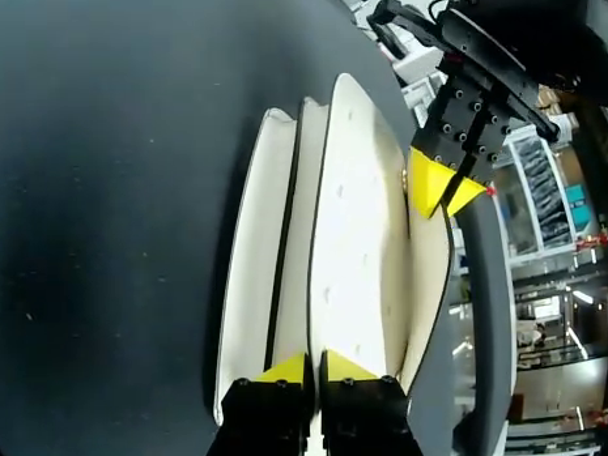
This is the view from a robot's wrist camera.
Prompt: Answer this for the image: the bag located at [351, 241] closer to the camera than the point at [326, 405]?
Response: No

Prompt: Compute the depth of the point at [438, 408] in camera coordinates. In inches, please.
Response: 12.0in

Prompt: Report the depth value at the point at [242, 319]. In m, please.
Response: 0.135m

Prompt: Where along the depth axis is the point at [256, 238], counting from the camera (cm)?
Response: 15.0cm

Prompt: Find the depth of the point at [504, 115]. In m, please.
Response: 0.129m

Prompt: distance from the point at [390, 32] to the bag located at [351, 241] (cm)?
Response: 163.6cm

